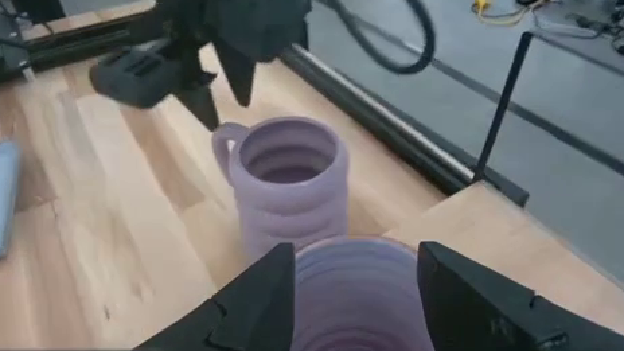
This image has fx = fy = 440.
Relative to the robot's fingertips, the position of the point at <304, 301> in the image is lower.
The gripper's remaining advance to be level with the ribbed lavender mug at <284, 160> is 21.7 centimeters.
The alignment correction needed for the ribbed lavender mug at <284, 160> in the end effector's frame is 3.4 centimeters left and 4.4 centimeters down.
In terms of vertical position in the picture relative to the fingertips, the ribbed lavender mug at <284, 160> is further up.
